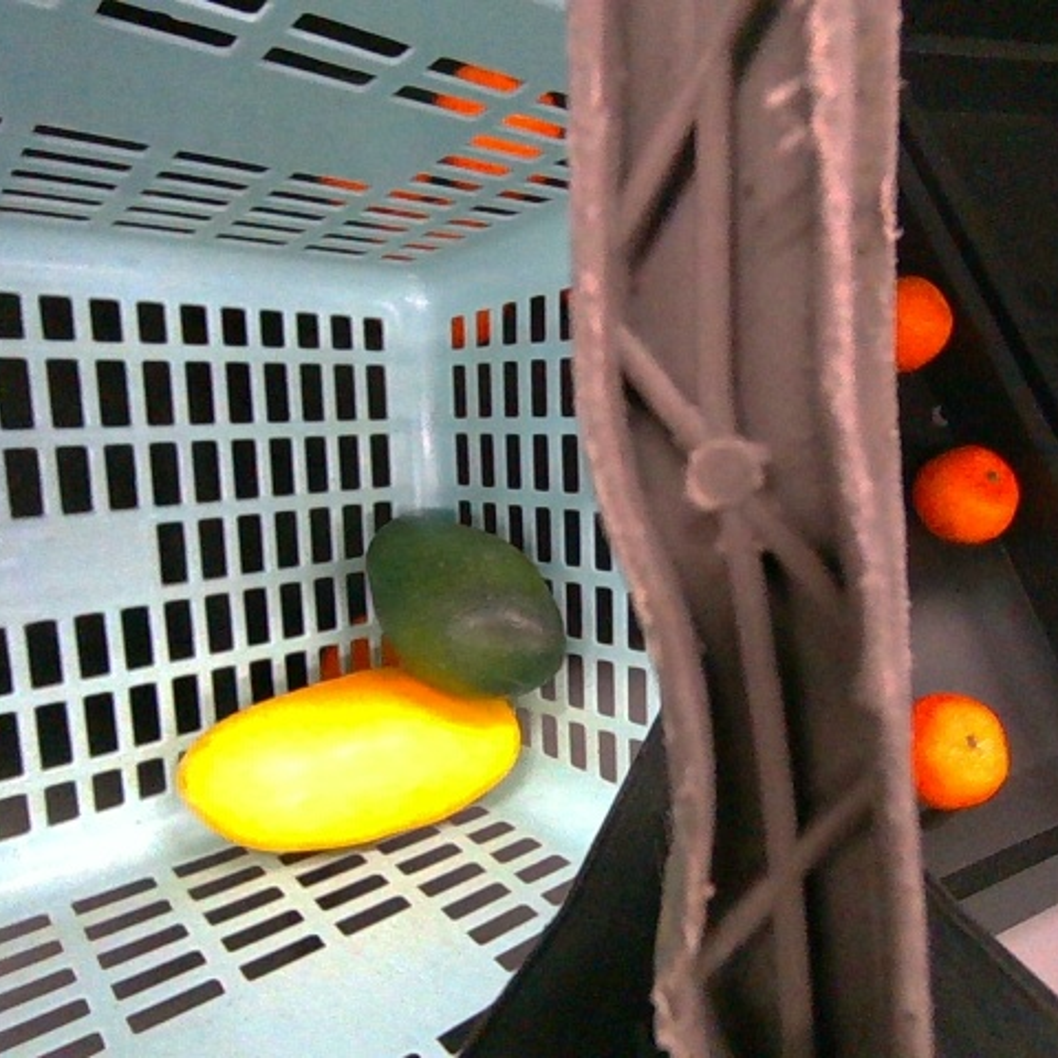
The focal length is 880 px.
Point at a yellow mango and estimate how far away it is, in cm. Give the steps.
Location: (371, 754)
Endpoints: (192, 808), (513, 711)
Apparent size = sqrt((513 - 192)**2 + (808 - 711)**2) = 335 px
Actual size ~ 10.8 cm
Distance = focal length * actual size / apparent size = 880 * 10.8 / 335 = 28.4 cm
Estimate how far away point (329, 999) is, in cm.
23.6
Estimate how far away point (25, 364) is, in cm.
26.3
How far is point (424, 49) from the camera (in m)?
0.172
